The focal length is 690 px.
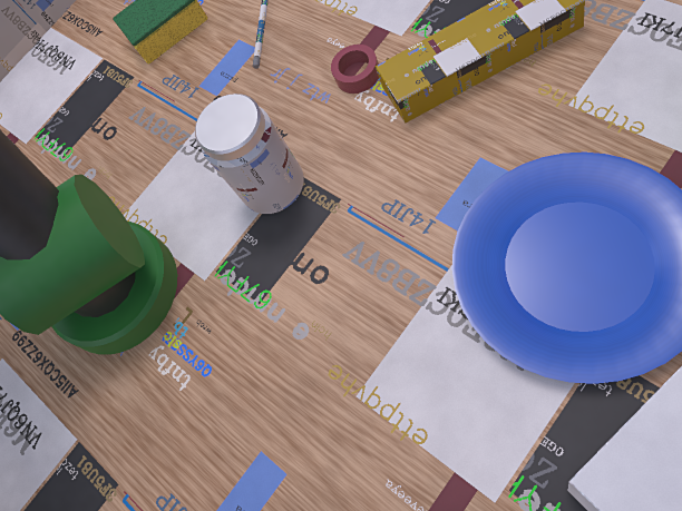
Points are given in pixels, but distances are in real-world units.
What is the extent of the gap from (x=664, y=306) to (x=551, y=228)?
0.105m

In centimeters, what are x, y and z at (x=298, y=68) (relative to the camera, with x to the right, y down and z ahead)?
(-4.6, -20.0, 73.1)

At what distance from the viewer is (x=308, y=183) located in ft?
2.197

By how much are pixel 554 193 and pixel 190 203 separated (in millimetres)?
351

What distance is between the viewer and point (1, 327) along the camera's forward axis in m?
0.702

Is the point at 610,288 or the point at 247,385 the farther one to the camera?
the point at 247,385

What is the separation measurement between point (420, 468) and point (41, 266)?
33.7 centimetres

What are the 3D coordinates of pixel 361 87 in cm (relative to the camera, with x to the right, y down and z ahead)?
(2.1, -16.9, 68.8)

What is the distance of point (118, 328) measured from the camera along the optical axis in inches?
24.44

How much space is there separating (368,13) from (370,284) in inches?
12.23

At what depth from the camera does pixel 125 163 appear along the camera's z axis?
0.745 metres

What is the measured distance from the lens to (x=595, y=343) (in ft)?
1.745

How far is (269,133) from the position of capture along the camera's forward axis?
0.585 metres

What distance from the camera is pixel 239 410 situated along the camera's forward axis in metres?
0.597

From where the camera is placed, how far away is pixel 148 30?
76.2 cm

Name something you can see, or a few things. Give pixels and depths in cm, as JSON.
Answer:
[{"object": "plate", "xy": [585, 267], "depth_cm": 56.1}, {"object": "pen", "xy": [261, 26], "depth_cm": 76.1}]
